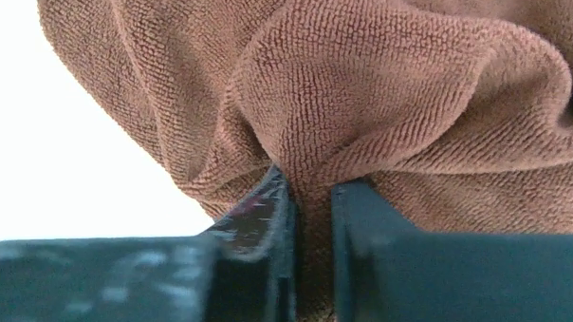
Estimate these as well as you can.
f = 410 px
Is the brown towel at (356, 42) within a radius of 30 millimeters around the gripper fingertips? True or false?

False

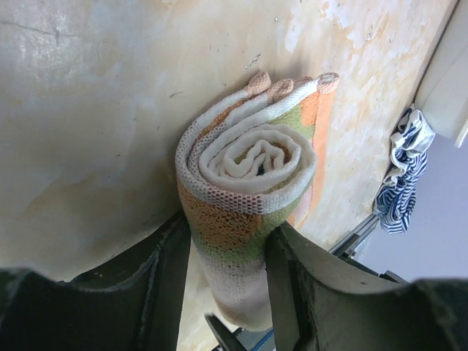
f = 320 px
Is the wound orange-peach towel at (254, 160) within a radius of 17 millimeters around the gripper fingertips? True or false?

False

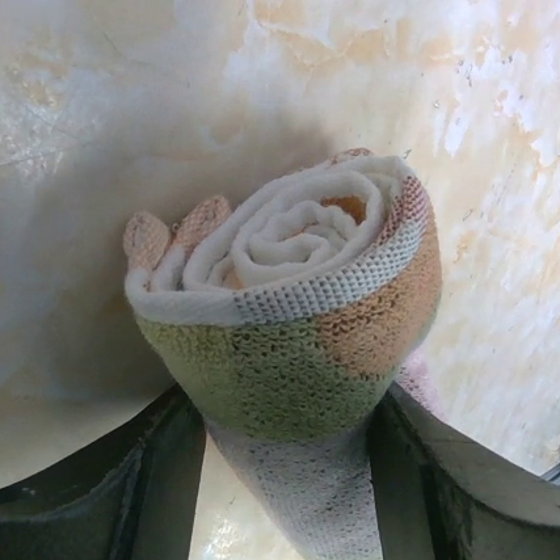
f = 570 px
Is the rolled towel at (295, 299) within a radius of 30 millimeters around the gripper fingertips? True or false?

False

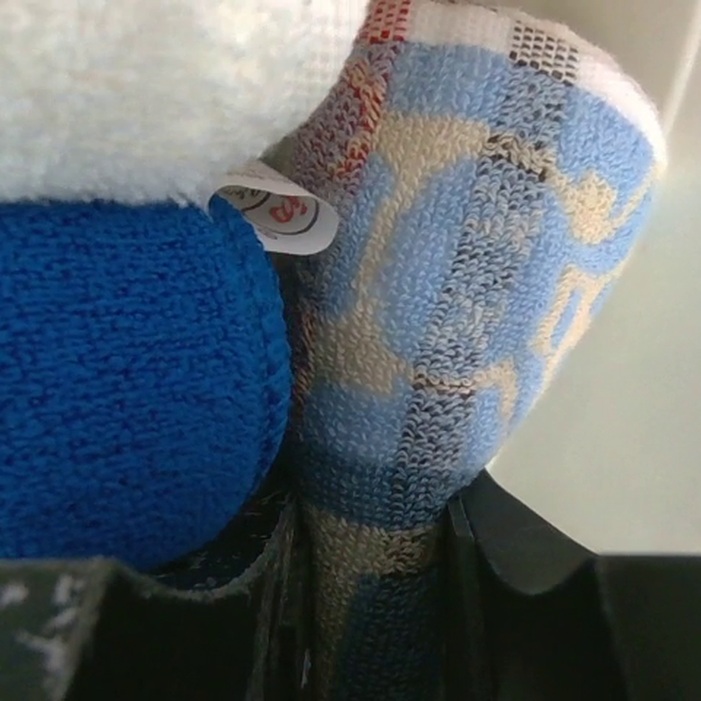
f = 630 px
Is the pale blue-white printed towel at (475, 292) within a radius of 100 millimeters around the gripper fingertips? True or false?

True

